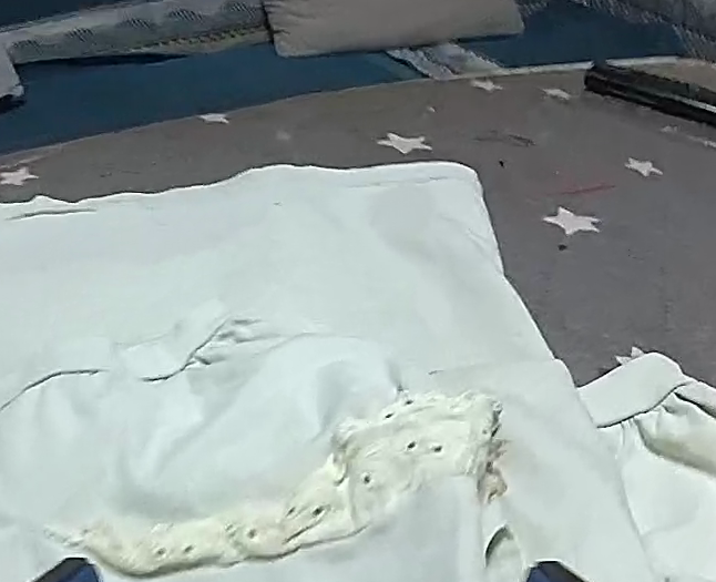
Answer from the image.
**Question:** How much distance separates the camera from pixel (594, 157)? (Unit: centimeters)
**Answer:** Around 48.9 cm

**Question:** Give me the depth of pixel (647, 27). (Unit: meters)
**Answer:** Around 1.846 m

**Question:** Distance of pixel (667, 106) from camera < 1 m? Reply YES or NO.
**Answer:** YES

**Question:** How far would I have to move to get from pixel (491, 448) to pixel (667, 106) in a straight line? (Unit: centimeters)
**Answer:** Around 42.7 cm

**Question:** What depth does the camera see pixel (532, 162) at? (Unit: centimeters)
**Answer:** Around 48.0 cm

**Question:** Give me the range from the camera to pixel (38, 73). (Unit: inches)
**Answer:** Around 63.2 in

